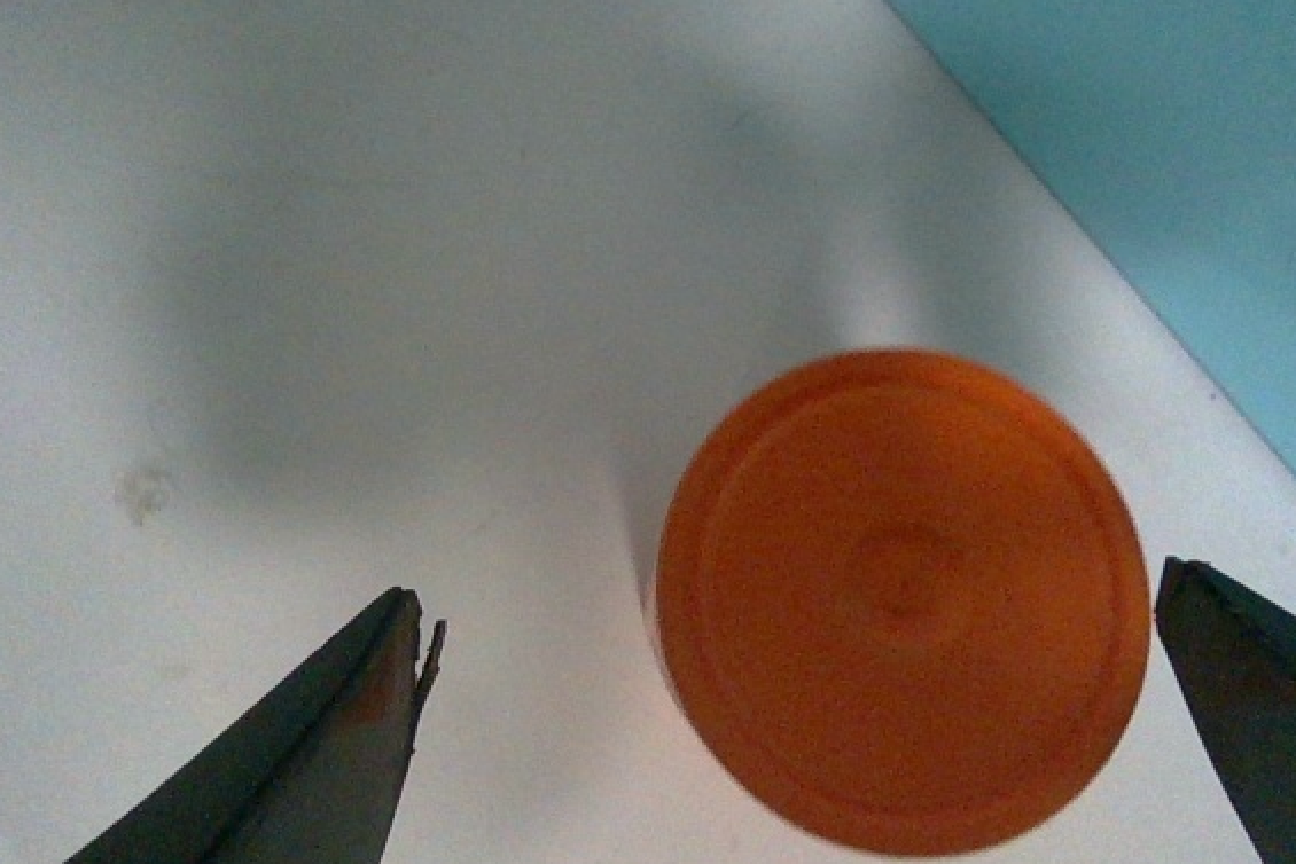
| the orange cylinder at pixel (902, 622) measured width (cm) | 4.6 |
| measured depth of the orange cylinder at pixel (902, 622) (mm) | 84 |
